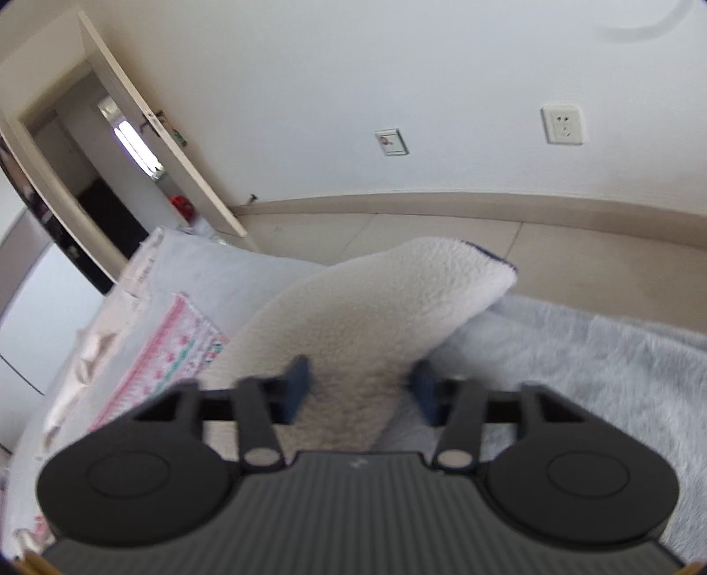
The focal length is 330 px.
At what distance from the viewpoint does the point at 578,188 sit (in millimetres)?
581

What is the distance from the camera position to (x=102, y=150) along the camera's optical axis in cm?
244.9

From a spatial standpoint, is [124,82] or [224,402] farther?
[124,82]

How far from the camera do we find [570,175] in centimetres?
57.5

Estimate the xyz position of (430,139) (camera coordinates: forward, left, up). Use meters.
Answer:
(0.764, -0.184, 0.370)

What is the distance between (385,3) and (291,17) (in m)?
0.292

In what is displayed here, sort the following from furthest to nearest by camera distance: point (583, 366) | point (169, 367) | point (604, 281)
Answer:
point (604, 281) → point (169, 367) → point (583, 366)

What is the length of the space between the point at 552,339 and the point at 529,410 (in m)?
0.070

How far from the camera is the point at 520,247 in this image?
2.370 ft

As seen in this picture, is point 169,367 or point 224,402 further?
point 169,367

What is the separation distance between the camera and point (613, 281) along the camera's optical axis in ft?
1.721

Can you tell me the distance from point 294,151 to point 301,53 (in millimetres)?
431

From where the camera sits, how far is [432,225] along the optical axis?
0.954m

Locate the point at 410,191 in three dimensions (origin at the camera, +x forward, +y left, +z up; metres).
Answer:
(0.971, -0.161, 0.288)

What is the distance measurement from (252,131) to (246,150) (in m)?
0.153

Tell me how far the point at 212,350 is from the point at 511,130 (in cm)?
68.8

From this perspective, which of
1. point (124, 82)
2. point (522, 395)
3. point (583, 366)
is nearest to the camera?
point (522, 395)

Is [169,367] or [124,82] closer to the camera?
[169,367]

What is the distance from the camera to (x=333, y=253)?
114.5 cm

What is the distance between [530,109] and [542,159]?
0.119 meters

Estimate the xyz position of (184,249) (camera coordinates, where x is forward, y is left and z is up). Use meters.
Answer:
(0.618, 0.363, 0.075)

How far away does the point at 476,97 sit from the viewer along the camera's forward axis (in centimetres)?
58.7

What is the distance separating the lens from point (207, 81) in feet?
3.362
